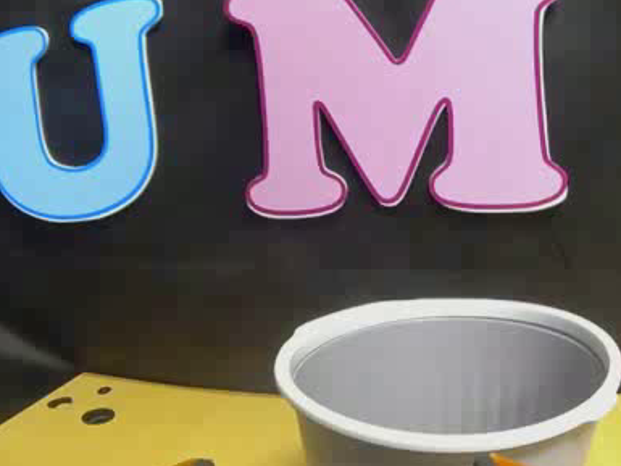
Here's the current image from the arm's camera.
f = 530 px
> hey which is further back, the spot at pixel (66, 76) or the bin near (437, 449)
the spot at pixel (66, 76)
> Can you estimate how far the spot at pixel (358, 142) is from the bin near (437, 449)?
around 43.2 cm
> What's the z-distance of the spot at pixel (431, 239) from the camera?
around 58.6 cm
